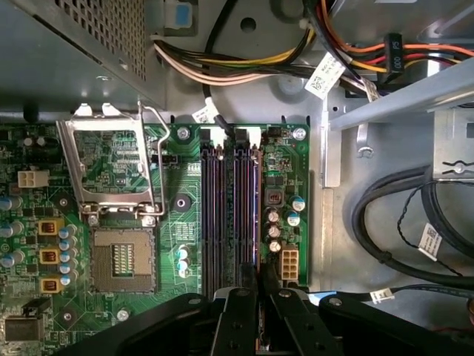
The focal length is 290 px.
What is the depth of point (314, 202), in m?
0.194
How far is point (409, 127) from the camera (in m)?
0.194
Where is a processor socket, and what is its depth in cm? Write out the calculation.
Pixel: (122, 256)
Edge pixels: (92, 260), (153, 260)
Apparent span = 153 - 92 = 61 px
Physical span ~ 3.9 cm
Depth = focal length * physical span / apparent span = 290 * 3.9 / 61 = 18.5 cm
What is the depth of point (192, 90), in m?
0.188
